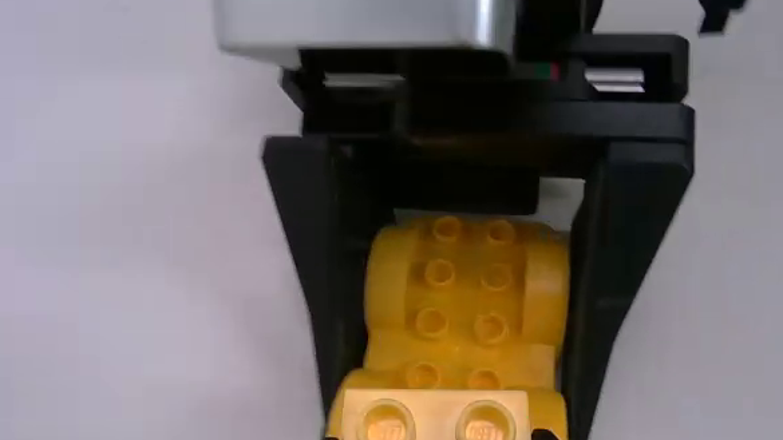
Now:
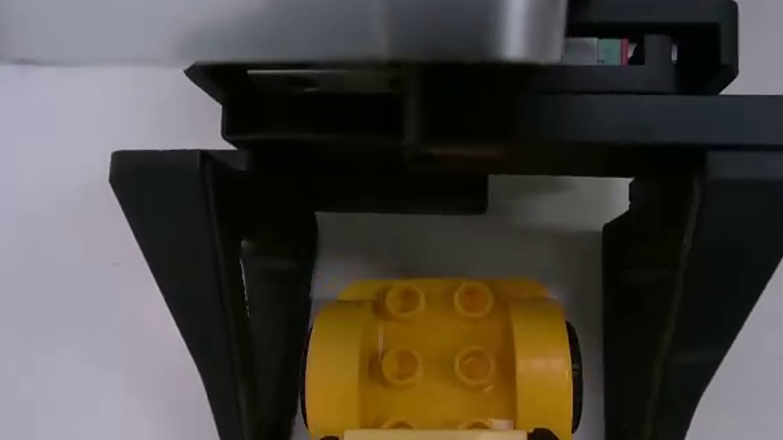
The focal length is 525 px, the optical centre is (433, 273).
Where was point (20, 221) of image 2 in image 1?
[129, 176]
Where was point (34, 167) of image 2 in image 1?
[144, 137]
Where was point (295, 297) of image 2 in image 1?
moved
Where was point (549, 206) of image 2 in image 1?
[555, 214]
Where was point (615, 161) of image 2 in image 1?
moved
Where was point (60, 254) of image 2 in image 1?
[156, 204]
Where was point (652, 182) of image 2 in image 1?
moved
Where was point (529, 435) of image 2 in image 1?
on the gripper
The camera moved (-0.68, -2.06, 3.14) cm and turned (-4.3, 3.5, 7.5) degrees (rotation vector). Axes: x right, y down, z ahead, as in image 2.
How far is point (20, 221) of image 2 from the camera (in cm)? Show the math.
Match in image 1: (129, 176)
Lens distortion: small
Corrected for the turn = (129, 176) rotated by (4.3, -3.5, -7.5) degrees = (66, 175)
Shift in x = 66 - 20 = 46 px
Pixels from centre = 66 - 433 = -367 px
Depth = (focal length * move right - pixels from centre * move ahead) / shift = (525 * (-0.68) - (-367) * 3.14) / 46 = (-357 - (-1152.38)) / 46 = 795.38 / 46 = 17.3 cm
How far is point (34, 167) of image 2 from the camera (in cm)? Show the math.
Match in image 1: (144, 137)
Lens distortion: small
Corrected for the turn = (144, 137) rotated by (4.3, -3.5, -7.5) degrees = (75, 132)
Shift in x = 75 - 34 = 41 px
Pixels from centre = 75 - 433 = -358 px
Depth = (focal length * move right - pixels from centre * move ahead) / shift = (525 * (-0.68) - (-358) * 3.14) / 41 = (-357 - (-1124.12)) / 41 = 767.12 / 41 = 18.7 cm
